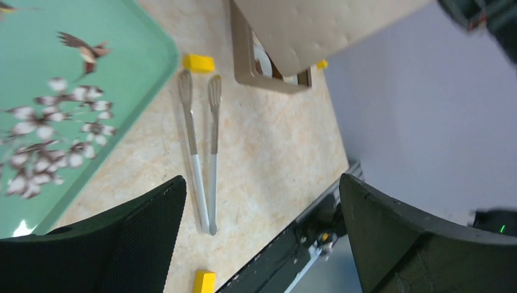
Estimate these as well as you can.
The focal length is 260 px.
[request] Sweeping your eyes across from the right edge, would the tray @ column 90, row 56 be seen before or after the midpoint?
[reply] After
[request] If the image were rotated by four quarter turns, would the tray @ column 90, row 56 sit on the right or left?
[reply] Left
